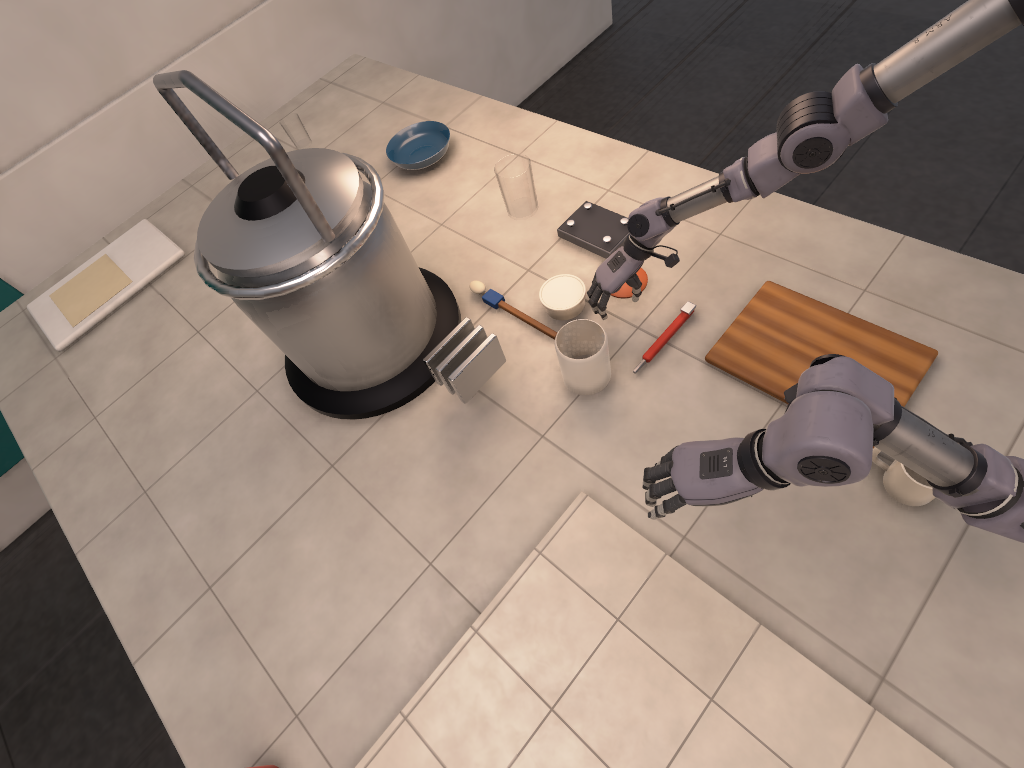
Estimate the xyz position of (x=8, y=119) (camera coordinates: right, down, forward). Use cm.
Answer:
(-167.4, -87.9, 180.5)

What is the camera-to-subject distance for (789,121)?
2.695ft

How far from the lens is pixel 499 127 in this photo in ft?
5.941

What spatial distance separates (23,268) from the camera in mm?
2013

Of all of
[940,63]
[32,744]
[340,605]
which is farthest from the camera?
[32,744]

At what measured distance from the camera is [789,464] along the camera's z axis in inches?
20.83

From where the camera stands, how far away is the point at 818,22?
10.586 feet

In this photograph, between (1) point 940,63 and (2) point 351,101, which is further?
(2) point 351,101

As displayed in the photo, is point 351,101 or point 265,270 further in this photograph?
point 351,101

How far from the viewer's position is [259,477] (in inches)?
50.50

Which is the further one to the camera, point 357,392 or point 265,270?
point 357,392

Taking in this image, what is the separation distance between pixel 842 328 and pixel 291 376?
1282 millimetres

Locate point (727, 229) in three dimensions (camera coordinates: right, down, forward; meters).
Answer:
(0.545, -0.391, 1.374)

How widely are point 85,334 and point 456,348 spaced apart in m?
1.341

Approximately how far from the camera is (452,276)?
4.902 feet

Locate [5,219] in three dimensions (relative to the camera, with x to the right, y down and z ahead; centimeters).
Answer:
(-178.0, -57.8, 190.8)

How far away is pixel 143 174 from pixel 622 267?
2040 mm

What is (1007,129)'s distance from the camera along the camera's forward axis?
2.504 metres

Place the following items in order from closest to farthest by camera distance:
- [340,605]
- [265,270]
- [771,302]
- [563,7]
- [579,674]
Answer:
1. [579,674]
2. [265,270]
3. [340,605]
4. [771,302]
5. [563,7]

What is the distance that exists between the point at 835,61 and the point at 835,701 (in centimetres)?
341.1

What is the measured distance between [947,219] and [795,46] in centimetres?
152.5

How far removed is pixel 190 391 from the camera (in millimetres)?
1478

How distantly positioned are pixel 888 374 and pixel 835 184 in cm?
191.1
